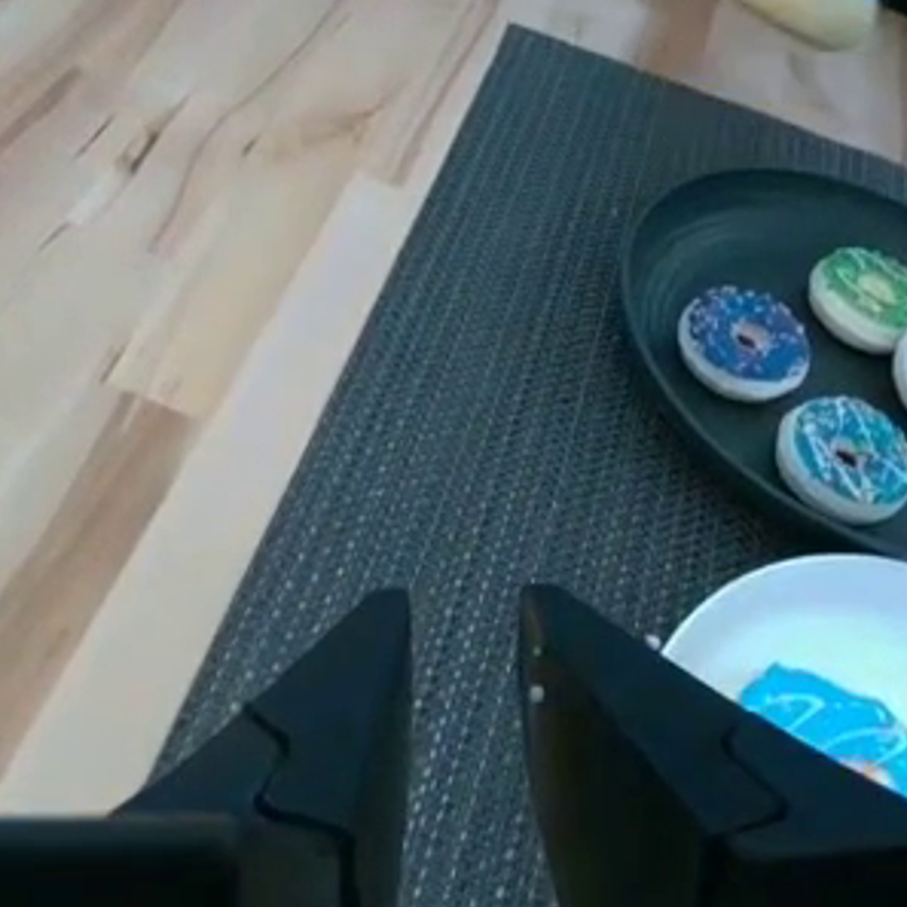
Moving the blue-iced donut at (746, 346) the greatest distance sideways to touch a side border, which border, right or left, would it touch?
Left.
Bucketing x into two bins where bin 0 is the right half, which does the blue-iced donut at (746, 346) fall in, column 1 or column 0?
Column 0.
